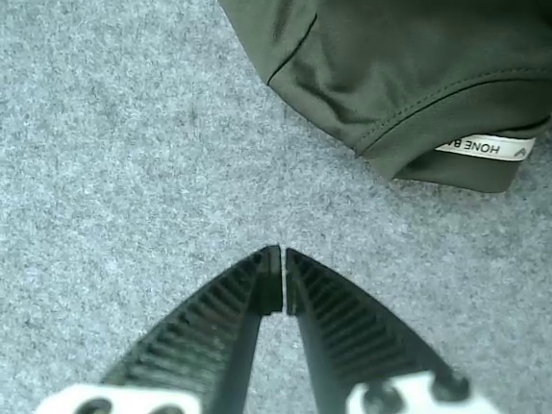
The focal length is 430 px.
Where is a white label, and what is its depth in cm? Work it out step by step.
Position in the image: (492, 147)
Edges: (445, 144), (531, 150)
Span in the image = sqrt((531 - 445)^2 + (150 - 144)^2) = 86 px
True span: about 3.4 cm
Depth = focal length * true span / span in the image = 430 * 3.4 / 86 = 17.0 cm
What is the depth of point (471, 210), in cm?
21.0
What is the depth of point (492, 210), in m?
0.208
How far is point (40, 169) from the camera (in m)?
0.263
